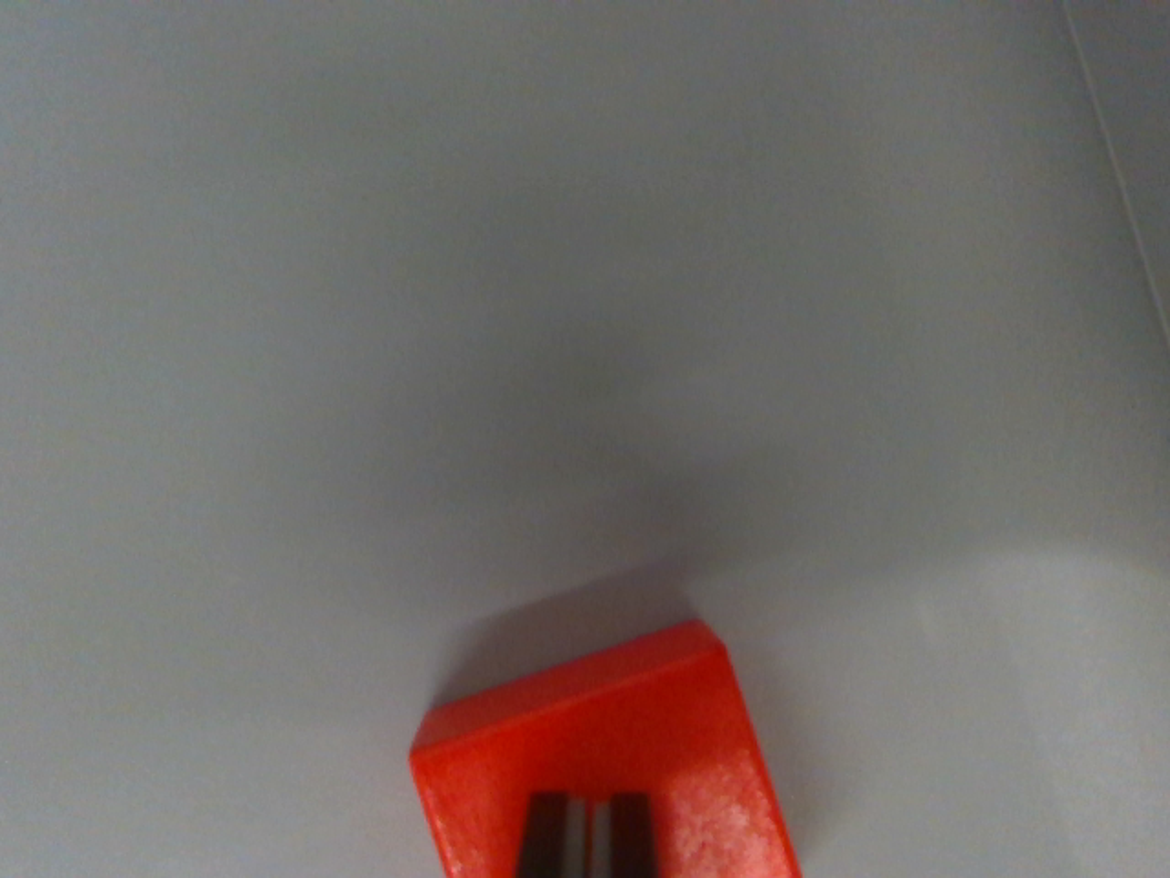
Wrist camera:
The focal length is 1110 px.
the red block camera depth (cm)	14.7
